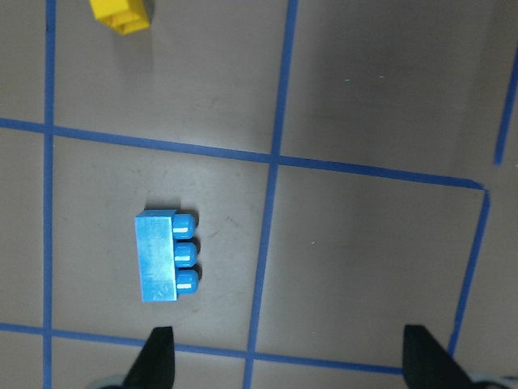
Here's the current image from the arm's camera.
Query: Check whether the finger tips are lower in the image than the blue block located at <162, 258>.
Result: yes
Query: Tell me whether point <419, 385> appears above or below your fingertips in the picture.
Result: below
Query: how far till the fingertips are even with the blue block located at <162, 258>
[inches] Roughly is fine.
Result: around 9 in
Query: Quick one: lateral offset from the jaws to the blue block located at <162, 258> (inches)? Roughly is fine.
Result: 5 in left
